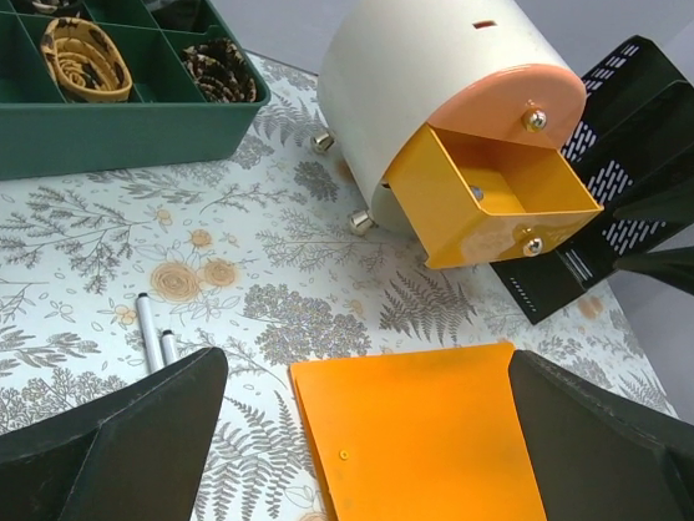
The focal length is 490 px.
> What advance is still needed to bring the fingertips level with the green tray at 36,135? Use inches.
approx. 9.3in
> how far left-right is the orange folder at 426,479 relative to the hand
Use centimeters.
5.0cm right
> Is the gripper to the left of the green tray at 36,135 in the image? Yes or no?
no
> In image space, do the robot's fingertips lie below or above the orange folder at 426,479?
above
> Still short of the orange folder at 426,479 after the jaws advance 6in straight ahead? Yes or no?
no
